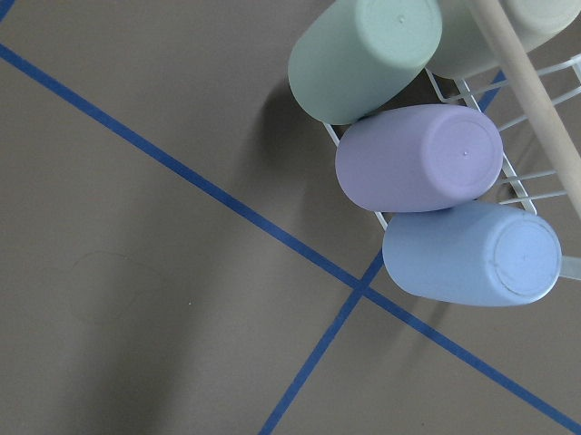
3D dist pixel 173,219 to pixel 342,244: 0.155 m
depth to pixel 342,244: 0.388 m
range pixel 21,132 to pixel 411,358: 0.407 m
distance camera to pixel 376,236: 0.391 m
depth to pixel 21,132: 0.363 m
pixel 313,251 → pixel 376,236 length: 0.060 m
